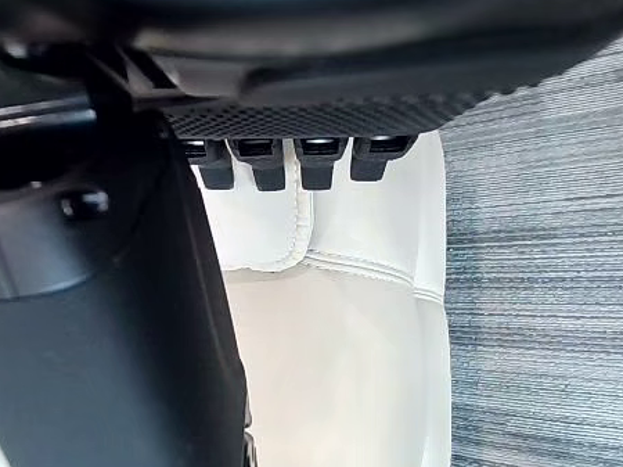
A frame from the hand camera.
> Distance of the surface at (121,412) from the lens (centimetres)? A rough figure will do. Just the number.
5
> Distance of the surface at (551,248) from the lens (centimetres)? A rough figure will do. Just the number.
60
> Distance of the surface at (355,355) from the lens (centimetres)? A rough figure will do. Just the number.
31
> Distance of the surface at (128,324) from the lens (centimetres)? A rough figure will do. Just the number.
5
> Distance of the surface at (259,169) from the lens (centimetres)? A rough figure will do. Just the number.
13
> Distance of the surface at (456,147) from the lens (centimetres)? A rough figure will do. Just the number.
67
